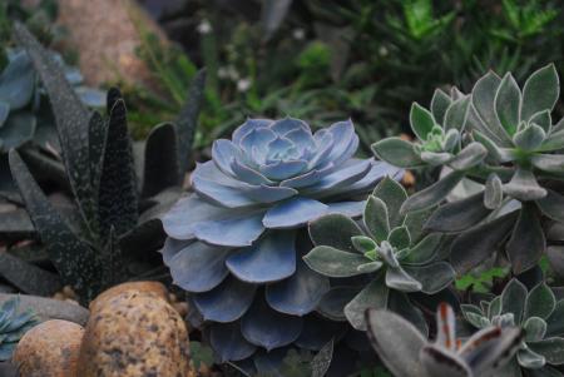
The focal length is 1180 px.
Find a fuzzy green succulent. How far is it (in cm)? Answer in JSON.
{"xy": [380, 253], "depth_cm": 62.7}
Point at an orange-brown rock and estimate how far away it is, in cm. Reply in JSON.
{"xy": [129, 288], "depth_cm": 73.3}
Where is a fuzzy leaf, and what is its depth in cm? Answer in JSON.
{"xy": [58, 236], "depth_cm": 77.2}
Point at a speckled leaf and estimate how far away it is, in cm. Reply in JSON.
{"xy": [64, 119], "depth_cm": 82.4}
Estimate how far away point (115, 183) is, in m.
0.795
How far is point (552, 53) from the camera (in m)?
0.986
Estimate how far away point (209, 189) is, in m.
0.683
